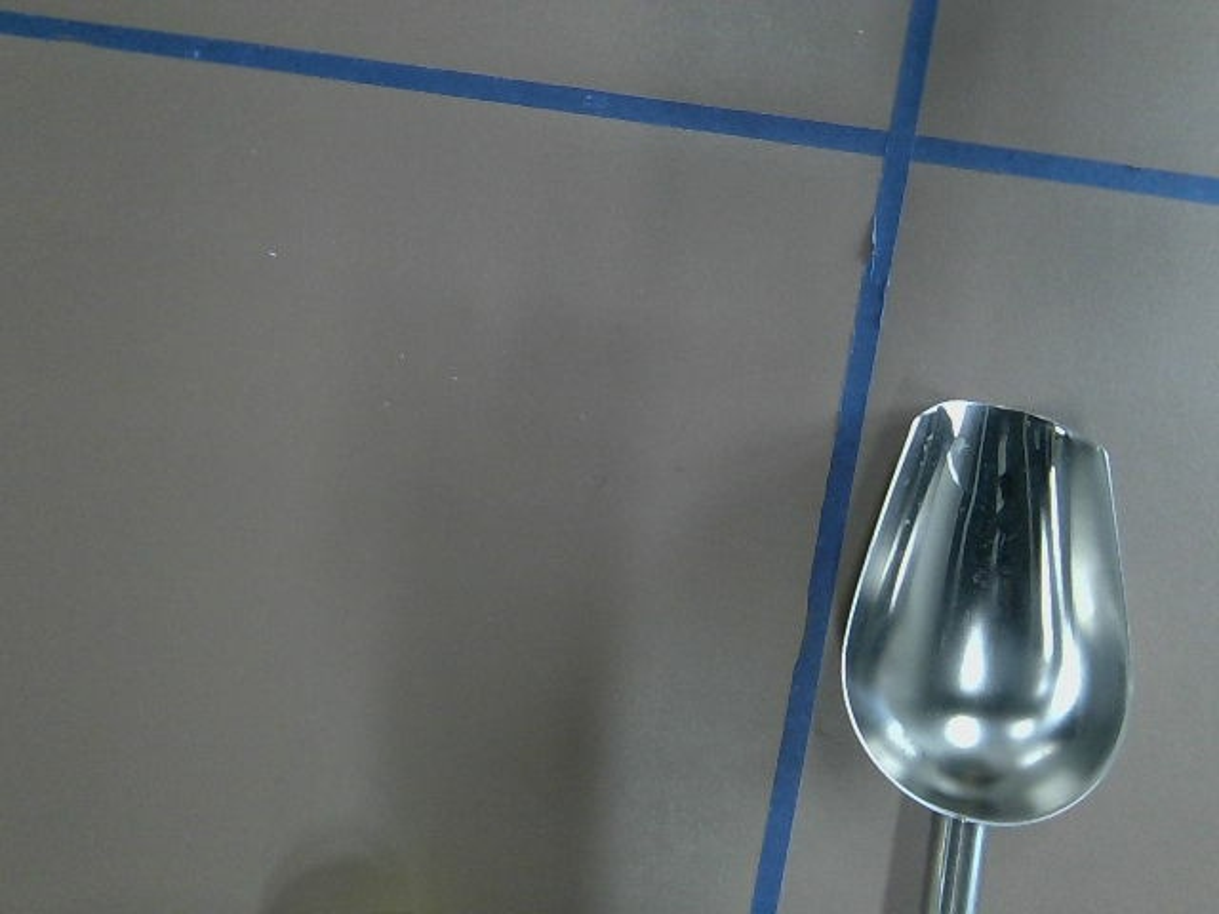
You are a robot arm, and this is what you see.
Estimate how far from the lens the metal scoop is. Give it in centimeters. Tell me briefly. The distance from the camera to the metal scoop is 31.3 cm.
